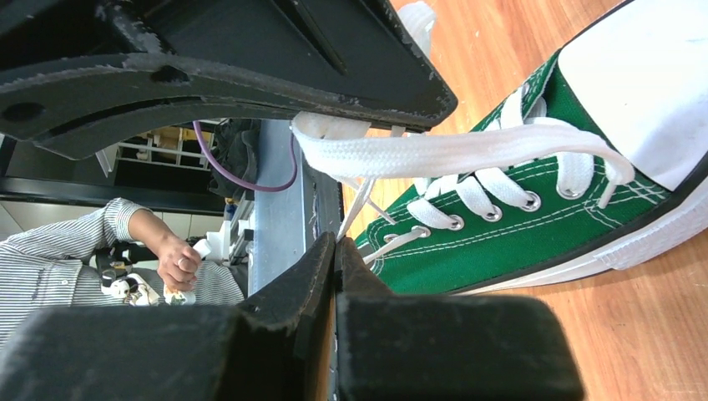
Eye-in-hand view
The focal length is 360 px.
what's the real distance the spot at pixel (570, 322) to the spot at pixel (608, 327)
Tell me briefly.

Somewhere around 0.017 metres.

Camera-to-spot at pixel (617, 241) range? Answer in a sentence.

It's 0.133 metres away.

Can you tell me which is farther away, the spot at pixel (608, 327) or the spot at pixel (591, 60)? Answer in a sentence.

The spot at pixel (608, 327) lies farther out.

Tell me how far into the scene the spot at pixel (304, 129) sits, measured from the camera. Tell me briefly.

Somewhere near 0.104 metres.

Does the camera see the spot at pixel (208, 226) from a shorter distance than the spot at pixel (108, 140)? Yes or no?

No

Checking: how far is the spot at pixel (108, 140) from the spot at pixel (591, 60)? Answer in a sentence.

My estimate is 0.168 metres.

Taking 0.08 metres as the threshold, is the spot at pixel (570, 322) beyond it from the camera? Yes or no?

Yes

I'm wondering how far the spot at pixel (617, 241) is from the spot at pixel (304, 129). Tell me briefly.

Estimated: 0.123 metres.

